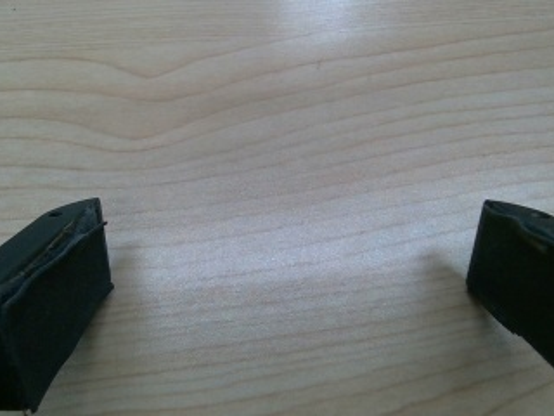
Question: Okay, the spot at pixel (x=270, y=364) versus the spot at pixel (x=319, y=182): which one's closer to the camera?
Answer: the spot at pixel (x=270, y=364)

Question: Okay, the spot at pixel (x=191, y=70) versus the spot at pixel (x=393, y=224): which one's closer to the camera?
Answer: the spot at pixel (x=393, y=224)

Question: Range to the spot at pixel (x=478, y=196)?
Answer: 0.122 m

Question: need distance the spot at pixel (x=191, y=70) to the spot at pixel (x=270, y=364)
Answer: 0.105 m

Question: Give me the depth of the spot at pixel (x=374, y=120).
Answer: 0.132 m

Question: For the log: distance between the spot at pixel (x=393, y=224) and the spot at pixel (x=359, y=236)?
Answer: 0.012 m

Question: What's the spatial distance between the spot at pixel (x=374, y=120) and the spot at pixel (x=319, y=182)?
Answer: 0.032 m

